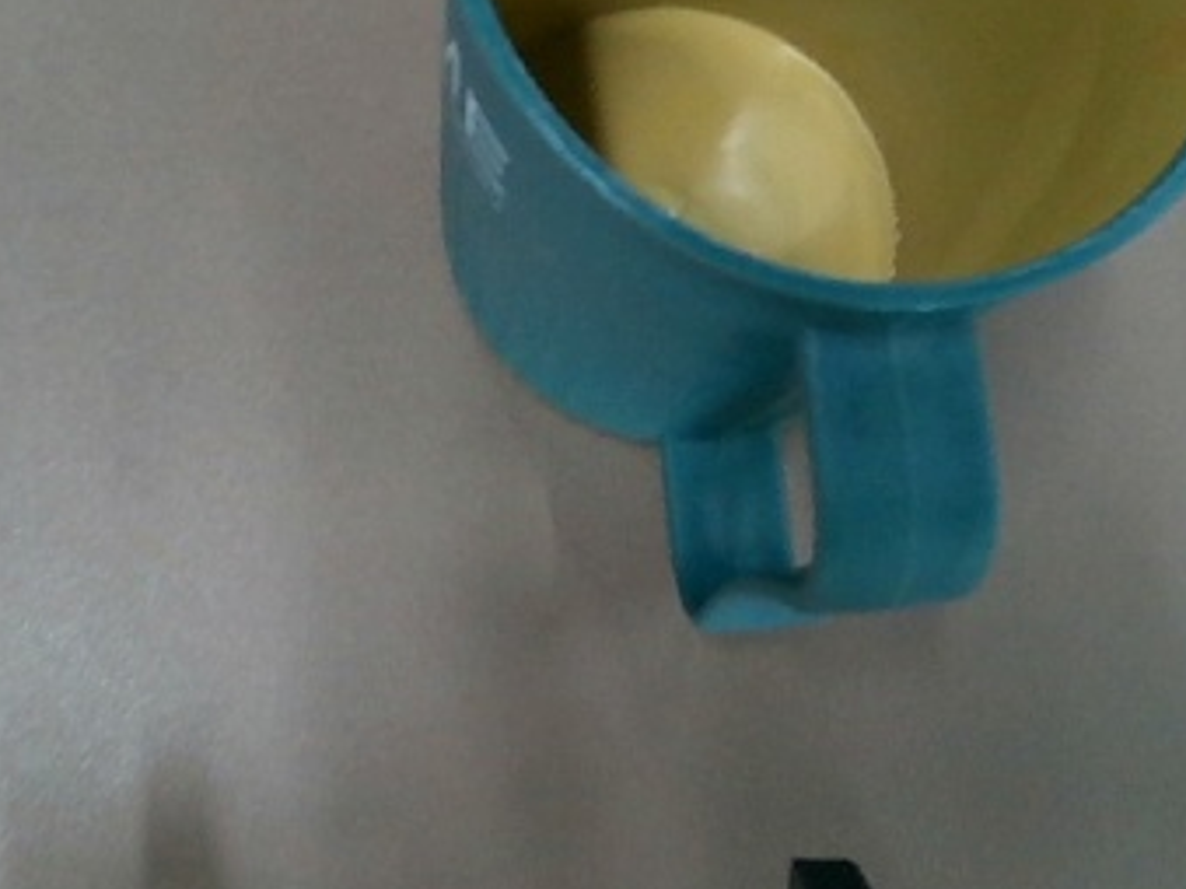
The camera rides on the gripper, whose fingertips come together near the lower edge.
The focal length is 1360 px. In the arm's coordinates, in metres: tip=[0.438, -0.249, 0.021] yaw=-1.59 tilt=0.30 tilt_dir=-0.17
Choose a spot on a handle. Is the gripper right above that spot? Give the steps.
Handle: at (893, 386)
Where the gripper would land: (399, 848)
Gap right in the image ≈ 0.047 m
Gap up in the image ≈ 0.049 m
Image right, in the arm's axes = (cos(yaw), sin(yaw)) = (cos(-1.59), sin(-1.59)) = (-0.019, -1.000)
Image up, in the arm's axes = (-sin(yaw), cos(yaw)) = (1.000, -0.019)
Move = gap right · image right + gap up · image up = 0.047 · (-0.019, -1.000) + 0.049 · (1.000, -0.019) = (0.048, -0.048) m
New position = tip + move = (0.438, -0.249) + (0.048, -0.048) = (0.486, -0.297) m
Distance to move = √(0.048² + (-0.048)²) = 0.068 m
Lined up (within 0.02 m)? 0.068 ≥ 0.02, so no
